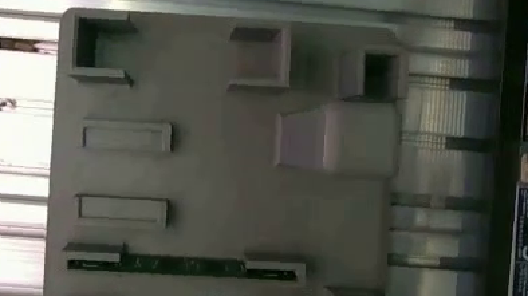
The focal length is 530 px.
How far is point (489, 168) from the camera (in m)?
0.344
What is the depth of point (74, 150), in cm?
33.2
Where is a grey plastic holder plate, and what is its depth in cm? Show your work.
Pixel: (172, 101)
Endpoints: (52, 171), (389, 192)
Apparent size = √((389 − 52)² + (192 − 171)²) = 338 px
Actual size ≈ 21.5 cm
Distance from the camera = focal length × actual size / apparent size = 530 × 21.5 / 338 = 33.7 cm
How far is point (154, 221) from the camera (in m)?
0.324
